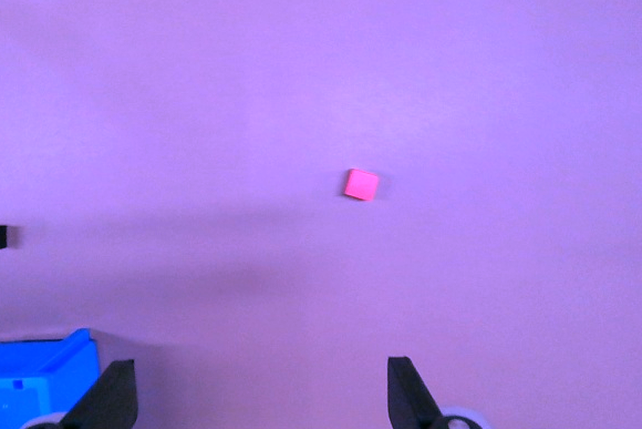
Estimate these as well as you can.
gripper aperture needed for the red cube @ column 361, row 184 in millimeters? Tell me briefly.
Somewhere near 40 mm.
